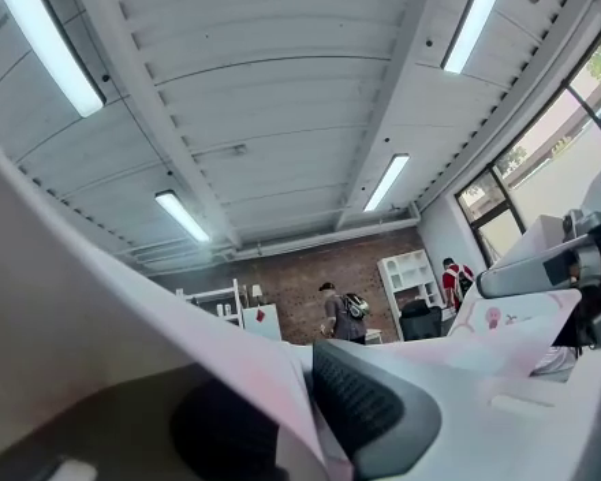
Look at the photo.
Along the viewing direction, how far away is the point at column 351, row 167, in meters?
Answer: about 2.55 m
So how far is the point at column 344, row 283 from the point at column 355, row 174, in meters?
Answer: about 2.09 m
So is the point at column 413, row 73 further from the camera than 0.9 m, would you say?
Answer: yes
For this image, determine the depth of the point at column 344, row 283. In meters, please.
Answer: about 3.80 m
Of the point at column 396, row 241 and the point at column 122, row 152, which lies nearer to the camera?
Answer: the point at column 122, row 152
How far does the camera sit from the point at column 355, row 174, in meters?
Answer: about 2.54 m
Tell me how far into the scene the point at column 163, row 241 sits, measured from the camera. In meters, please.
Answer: about 3.01 m
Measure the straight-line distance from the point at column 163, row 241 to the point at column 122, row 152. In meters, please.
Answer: about 1.83 m
